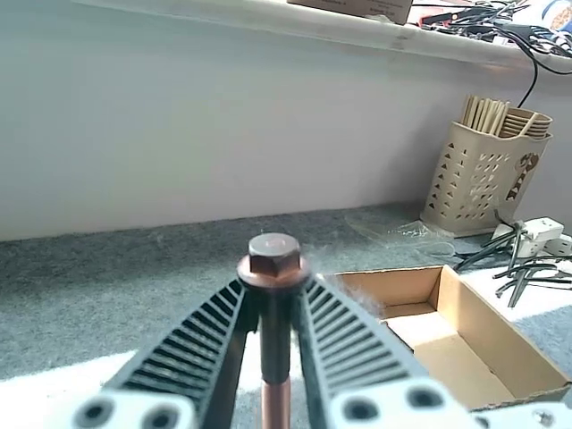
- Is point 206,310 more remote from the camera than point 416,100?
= No.
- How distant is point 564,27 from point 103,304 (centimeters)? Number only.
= 90.6
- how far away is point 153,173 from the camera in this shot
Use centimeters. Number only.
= 47.0
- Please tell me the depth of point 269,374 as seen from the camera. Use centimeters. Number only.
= 13.5
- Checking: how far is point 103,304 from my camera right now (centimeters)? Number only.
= 36.8
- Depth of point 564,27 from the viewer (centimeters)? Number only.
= 75.6
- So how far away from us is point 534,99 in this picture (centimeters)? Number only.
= 69.0
